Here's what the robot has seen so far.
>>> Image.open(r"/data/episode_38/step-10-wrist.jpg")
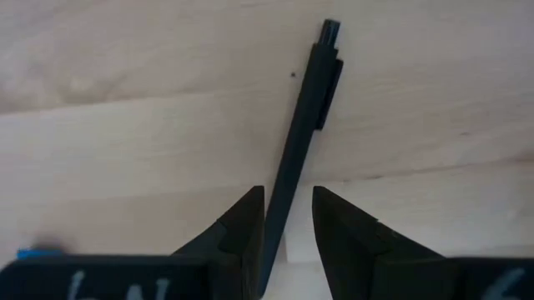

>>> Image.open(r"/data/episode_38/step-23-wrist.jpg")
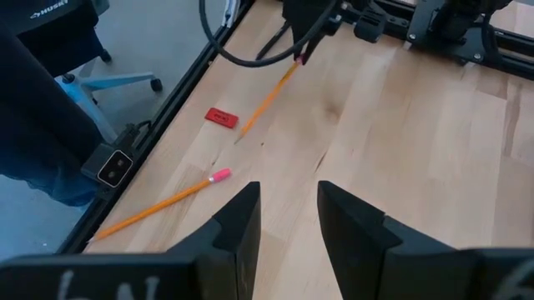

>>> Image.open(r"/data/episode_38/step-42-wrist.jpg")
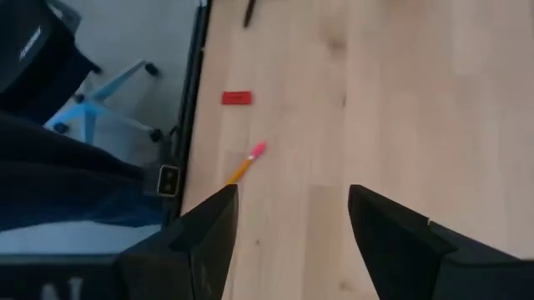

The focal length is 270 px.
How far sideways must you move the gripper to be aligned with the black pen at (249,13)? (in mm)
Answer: Roughly 41 millimetres left for the black pen at (249,13).
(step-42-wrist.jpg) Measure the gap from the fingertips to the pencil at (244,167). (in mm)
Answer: About 297 millimetres.
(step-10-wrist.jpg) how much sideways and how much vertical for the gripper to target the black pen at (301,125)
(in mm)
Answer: Move 3 millimetres right and 26 millimetres up.
